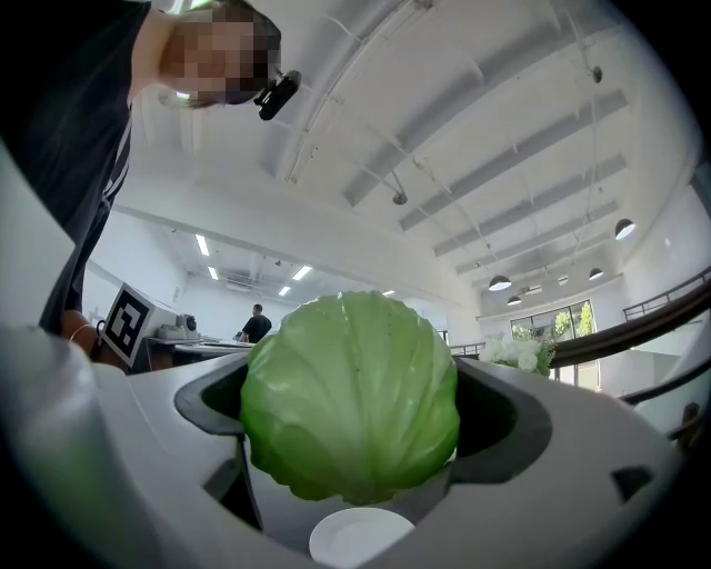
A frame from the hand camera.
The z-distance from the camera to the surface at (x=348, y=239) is 2.96 metres.
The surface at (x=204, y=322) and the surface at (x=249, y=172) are 6.20 metres apart.
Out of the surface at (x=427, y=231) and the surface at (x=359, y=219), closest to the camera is the surface at (x=359, y=219).
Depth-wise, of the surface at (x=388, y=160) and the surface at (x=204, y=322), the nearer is the surface at (x=388, y=160).
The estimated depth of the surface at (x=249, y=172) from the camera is 2.10 metres.
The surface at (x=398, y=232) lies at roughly 3.89 metres from the camera.
